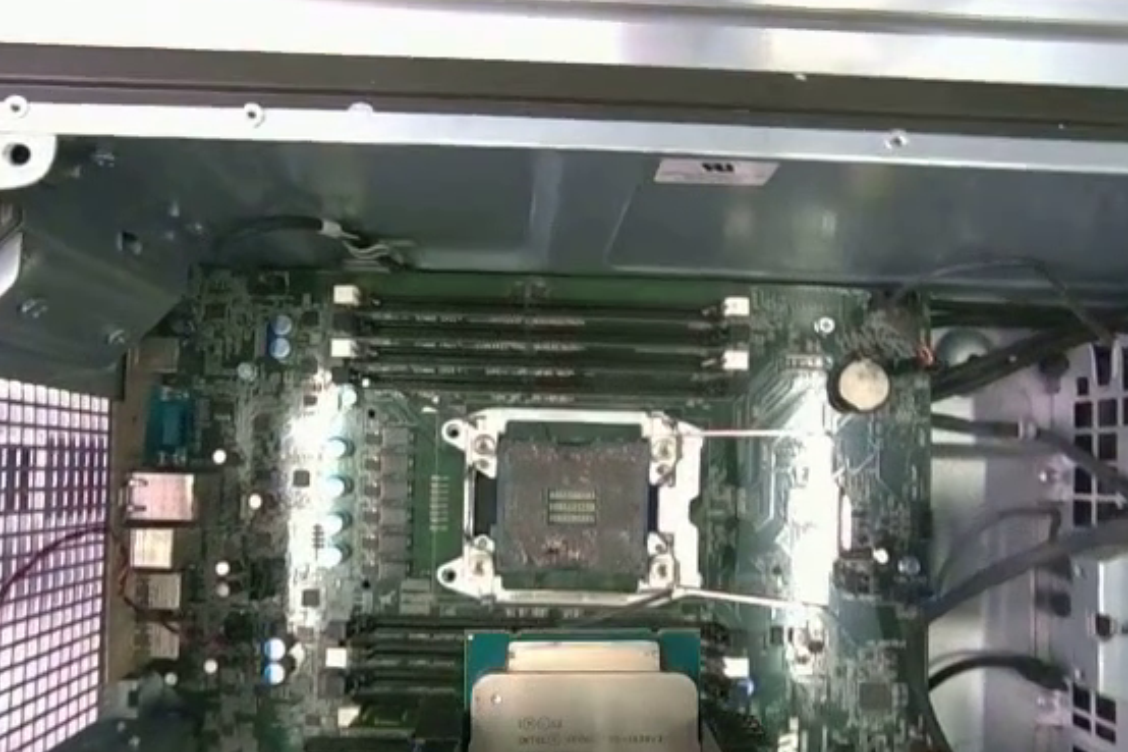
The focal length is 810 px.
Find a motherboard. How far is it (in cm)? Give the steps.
Location: (426, 461)
Edge pixels: (131, 545), (925, 548)
Span in the image = √((925 - 131)² + (548 - 545)²) = 794 px
Actual span ≈ 30.3 cm
Distance = focal length · actual span / span in the image = 810 · 30.3 / 794 = 30.9 cm
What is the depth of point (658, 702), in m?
0.15
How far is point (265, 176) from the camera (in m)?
0.23
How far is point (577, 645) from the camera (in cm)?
15.7
